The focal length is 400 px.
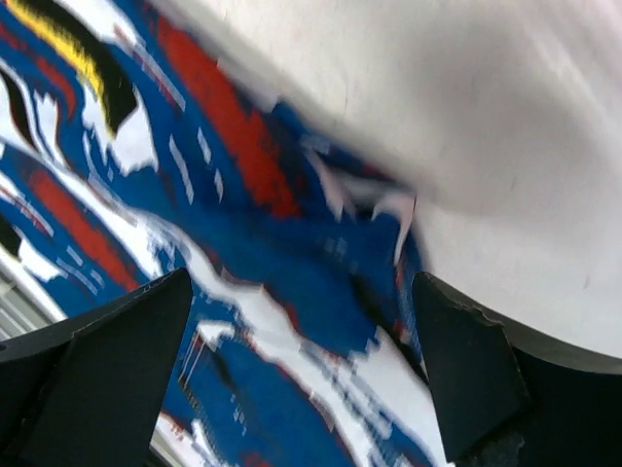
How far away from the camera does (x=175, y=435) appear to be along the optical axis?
0.322 m

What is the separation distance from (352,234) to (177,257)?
0.106 m

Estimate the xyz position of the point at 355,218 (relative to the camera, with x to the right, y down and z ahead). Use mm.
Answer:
(20, -7, 180)

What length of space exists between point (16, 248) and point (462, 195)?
30.5 centimetres

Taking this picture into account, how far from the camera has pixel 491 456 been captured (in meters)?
0.082

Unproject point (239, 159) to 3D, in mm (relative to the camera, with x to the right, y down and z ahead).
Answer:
(-33, -34, 186)

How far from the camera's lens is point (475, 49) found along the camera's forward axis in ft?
0.466

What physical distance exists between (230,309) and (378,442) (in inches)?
4.54

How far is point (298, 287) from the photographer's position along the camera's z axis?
0.672ft

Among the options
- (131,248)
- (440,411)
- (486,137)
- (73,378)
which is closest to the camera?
(73,378)

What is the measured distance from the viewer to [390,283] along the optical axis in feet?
0.612

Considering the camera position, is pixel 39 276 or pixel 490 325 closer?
pixel 490 325

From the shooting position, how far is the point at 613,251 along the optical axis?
0.153 metres

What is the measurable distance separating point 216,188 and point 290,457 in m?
0.187

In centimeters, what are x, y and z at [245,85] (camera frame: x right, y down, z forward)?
(-2.9, -6.5, 17.8)

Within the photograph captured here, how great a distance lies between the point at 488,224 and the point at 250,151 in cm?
10.8

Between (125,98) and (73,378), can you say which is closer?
(73,378)

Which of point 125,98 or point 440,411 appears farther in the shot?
point 125,98

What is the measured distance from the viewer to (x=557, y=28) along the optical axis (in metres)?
0.131

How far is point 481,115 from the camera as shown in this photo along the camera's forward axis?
0.150 metres

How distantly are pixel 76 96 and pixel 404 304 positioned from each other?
195 mm

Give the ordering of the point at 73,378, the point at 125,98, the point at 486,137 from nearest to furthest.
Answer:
the point at 73,378, the point at 486,137, the point at 125,98

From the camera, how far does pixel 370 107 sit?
0.540 feet
